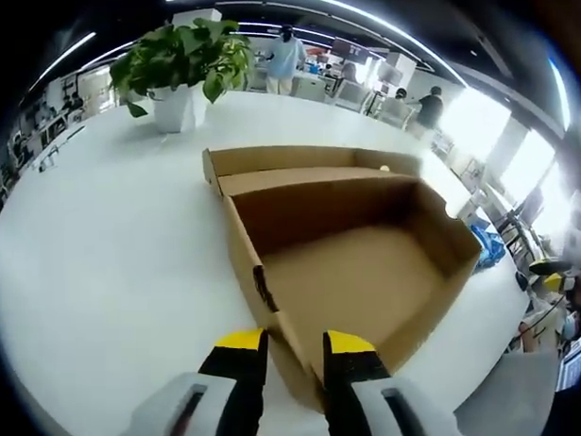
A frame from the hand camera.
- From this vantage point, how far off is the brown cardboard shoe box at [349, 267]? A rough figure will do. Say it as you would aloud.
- Twenty-two centimetres
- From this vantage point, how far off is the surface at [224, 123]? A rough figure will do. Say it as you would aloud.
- Forty-seven centimetres
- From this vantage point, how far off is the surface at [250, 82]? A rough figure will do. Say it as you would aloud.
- Two hundred forty-two centimetres
